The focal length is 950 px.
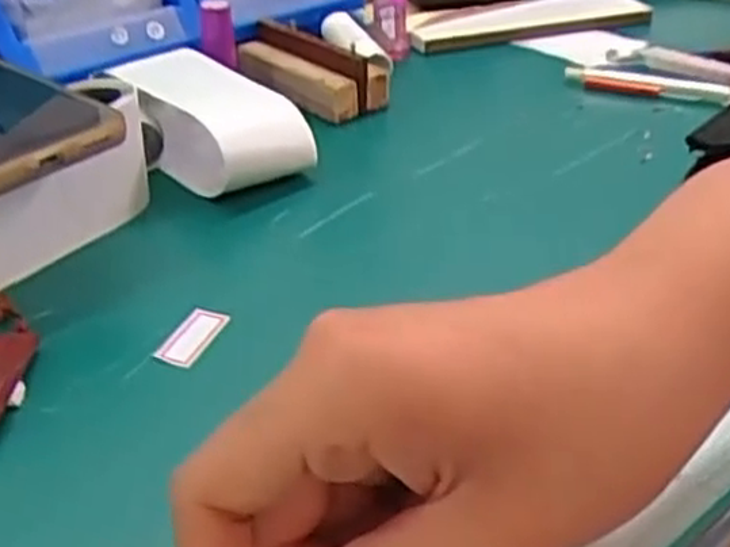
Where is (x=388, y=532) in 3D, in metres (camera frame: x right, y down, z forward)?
(0.005, 0.058, 0.213)

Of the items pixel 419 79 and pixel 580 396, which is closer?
pixel 580 396

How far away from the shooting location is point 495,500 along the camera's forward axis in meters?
0.207

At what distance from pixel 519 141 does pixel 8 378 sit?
0.296m

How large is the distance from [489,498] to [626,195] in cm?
29.7

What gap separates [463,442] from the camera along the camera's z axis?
20.3 centimetres

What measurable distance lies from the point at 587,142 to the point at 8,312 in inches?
11.86

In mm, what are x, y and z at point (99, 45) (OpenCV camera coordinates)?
(-141, -122, 501)

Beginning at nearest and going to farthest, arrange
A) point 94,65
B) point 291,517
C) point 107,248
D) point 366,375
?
point 366,375, point 291,517, point 107,248, point 94,65

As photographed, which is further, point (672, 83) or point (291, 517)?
point (672, 83)

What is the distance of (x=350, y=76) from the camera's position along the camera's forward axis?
0.507 metres

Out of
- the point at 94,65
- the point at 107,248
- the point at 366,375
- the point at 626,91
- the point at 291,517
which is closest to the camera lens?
the point at 366,375

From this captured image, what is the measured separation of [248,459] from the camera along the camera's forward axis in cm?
20.4

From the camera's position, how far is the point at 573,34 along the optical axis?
0.605 m

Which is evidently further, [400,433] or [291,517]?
[291,517]

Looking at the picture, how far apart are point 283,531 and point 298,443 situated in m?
0.035

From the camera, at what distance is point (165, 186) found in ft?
1.506

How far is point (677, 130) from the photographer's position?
0.501m

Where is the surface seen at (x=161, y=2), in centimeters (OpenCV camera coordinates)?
(-11.4, -15.2, 52.8)

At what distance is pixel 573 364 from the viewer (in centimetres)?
21.2

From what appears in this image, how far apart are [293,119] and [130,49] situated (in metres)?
0.120

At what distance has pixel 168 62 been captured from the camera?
48.8cm

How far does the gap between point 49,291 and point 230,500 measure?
0.672 ft
